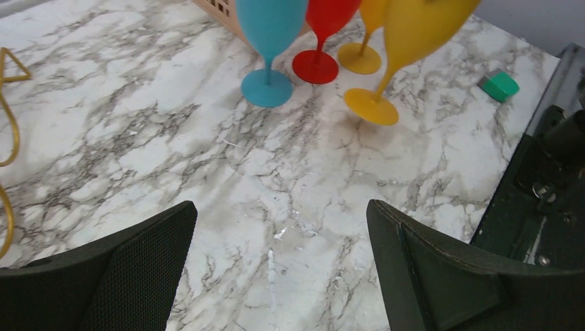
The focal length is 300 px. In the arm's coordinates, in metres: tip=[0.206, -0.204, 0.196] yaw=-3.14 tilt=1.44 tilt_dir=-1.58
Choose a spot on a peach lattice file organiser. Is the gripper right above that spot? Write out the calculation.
Peach lattice file organiser: at (226, 17)
Spot straight below the gripper: (266, 283)
Error right in the image ≈ -0.083 m
Error up in the image ≈ 0.398 m
Image right, in the arm's axes = (cos(yaw), sin(yaw)) = (cos(-3.14), sin(-3.14)) = (-1.000, -0.002)
Image up, in the arm's axes = (-sin(yaw), cos(yaw)) = (0.002, -1.000)
Move = error right * image right + error up * image up = -0.083 * (-1.000, -0.002) + 0.398 * (0.002, -1.000) = (0.084, -0.398) m
Target = tip + move = (0.206, -0.204) + (0.084, -0.398) = (0.290, -0.602) m
Length of the move = sqrt(0.084^2 + (-0.398)^2) = 0.407 m
Lined up (within 0.02 m)? 0.407 >= 0.02, so no
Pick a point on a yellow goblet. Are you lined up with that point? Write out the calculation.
Yellow goblet: at (423, 22)
Spot straight below the gripper: (266, 283)
Error right in the image ≈ 0.129 m
Error up in the image ≈ 0.198 m
Image right, in the arm's axes = (cos(yaw), sin(yaw)) = (cos(-3.14), sin(-3.14)) = (-1.000, -0.002)
Image up, in the arm's axes = (-sin(yaw), cos(yaw)) = (0.002, -1.000)
Move = error right * image right + error up * image up = 0.129 * (-1.000, -0.002) + 0.198 * (0.002, -1.000) = (-0.129, -0.198) m
Target = tip + move = (0.206, -0.204) + (-0.129, -0.198) = (0.077, -0.402) m
Length of the move = sqrt((-0.129)^2 + (-0.198)^2) = 0.236 m
Lined up (within 0.02 m)? 0.236 >= 0.02, so no
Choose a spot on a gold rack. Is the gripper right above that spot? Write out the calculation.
Gold rack: at (15, 151)
Spot straight below the gripper: (266, 283)
Error right in the image ≈ -0.284 m
Error up in the image ≈ 0.129 m
Image right, in the arm's axes = (cos(yaw), sin(yaw)) = (cos(-3.14), sin(-3.14)) = (-1.000, -0.002)
Image up, in the arm's axes = (-sin(yaw), cos(yaw)) = (0.002, -1.000)
Move = error right * image right + error up * image up = -0.284 * (-1.000, -0.002) + 0.129 * (0.002, -1.000) = (0.284, -0.128) m
Target = tip + move = (0.206, -0.204) + (0.284, -0.128) = (0.490, -0.332) m
Length of the move = sqrt(0.284^2 + (-0.128)^2) = 0.312 m
Lined up (within 0.02 m)? 0.312 >= 0.02, so no
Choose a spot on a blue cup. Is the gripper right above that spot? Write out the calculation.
Blue cup: at (271, 18)
Spot straight below the gripper: (266, 283)
Error right in the image ≈ -0.011 m
Error up in the image ≈ 0.226 m
Image right, in the arm's axes = (cos(yaw), sin(yaw)) = (cos(-3.14), sin(-3.14)) = (-1.000, -0.002)
Image up, in the arm's axes = (-sin(yaw), cos(yaw)) = (0.002, -1.000)
Move = error right * image right + error up * image up = -0.011 * (-1.000, -0.002) + 0.226 * (0.002, -1.000) = (0.011, -0.226) m
Target = tip + move = (0.206, -0.204) + (0.011, -0.226) = (0.217, -0.430) m
Length of the move = sqrt(0.011^2 + (-0.226)^2) = 0.226 m
Lined up (within 0.02 m)? 0.226 >= 0.02, so no
